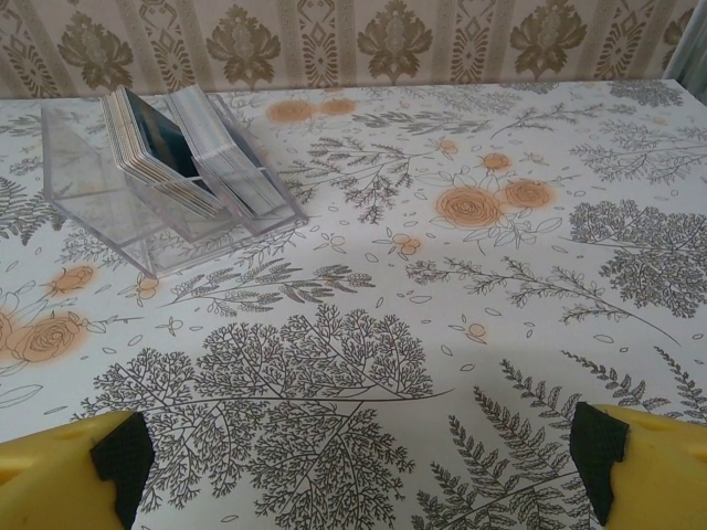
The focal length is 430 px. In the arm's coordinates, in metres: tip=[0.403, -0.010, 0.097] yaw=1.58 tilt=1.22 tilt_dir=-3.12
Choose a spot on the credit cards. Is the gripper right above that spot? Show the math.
Credit cards: at (166, 149)
Where the gripper would land: below the image
Offset right in the image ≈ -0.100 m
Offset up in the image ≈ 0.164 m
Image right, in the arm's axes = (cos(yaw), sin(yaw)) = (cos(1.58), sin(1.58)) = (-0.009, 1.000)
Image up, in the arm's axes = (-sin(yaw), cos(yaw)) = (-1.000, -0.009)
Move = offset right × image right + offset up × image up = -0.100 × (-0.009, 1.000) + 0.164 × (-1.000, -0.009) = (-0.163, -0.101) m
Goal = tip + move = (0.403, -0.010) + (-0.163, -0.101) = (0.240, -0.111) m
Distance to move = √((-0.163)² + (-0.101)²) = 0.192 m
Lined up (within 0.02 m)? 0.192 ≥ 0.02, so no
